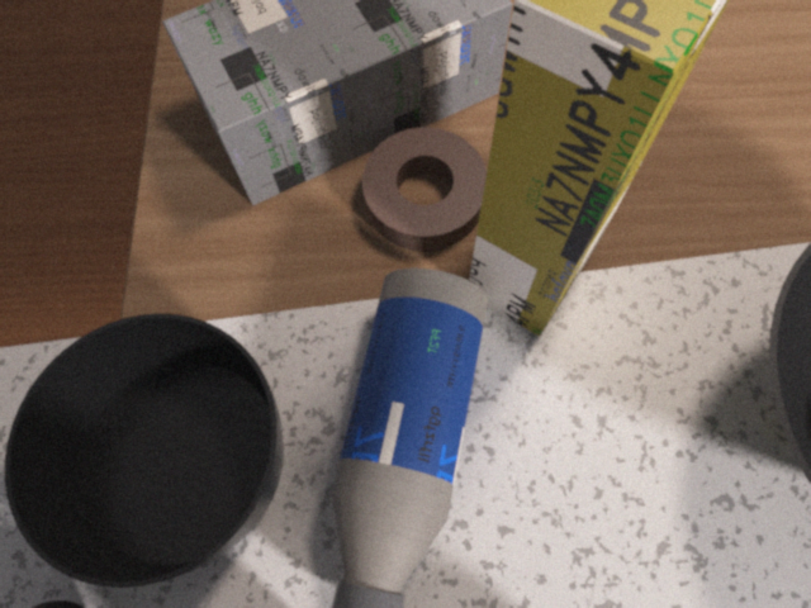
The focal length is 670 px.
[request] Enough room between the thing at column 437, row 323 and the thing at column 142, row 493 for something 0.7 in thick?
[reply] yes
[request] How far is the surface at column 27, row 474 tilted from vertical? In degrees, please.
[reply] 6
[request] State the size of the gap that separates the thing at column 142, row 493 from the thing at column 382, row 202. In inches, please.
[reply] 4.1
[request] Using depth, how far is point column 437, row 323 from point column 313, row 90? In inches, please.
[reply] 5.2
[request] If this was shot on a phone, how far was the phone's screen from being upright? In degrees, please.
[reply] 69
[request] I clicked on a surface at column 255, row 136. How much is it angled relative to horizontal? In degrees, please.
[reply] 90
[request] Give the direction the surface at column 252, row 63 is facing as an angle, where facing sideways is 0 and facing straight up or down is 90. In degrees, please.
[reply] 90
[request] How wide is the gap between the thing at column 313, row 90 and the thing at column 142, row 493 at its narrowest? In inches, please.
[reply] 3.5
